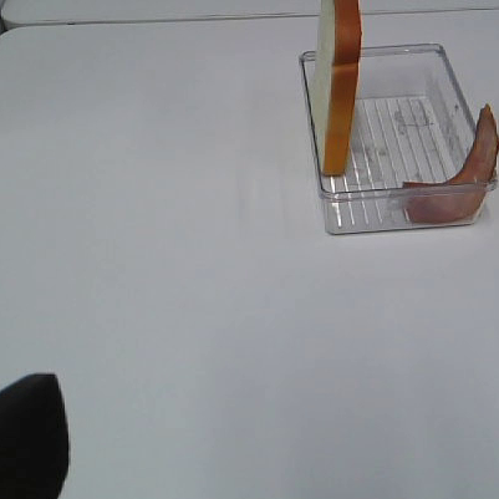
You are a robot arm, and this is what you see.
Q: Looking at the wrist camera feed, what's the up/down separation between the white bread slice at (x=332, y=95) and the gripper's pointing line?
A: up: 18 millimetres
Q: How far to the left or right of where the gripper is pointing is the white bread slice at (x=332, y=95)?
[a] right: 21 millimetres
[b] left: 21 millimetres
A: [a] right: 21 millimetres
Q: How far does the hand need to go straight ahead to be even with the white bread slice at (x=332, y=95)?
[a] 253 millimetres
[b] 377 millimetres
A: [b] 377 millimetres
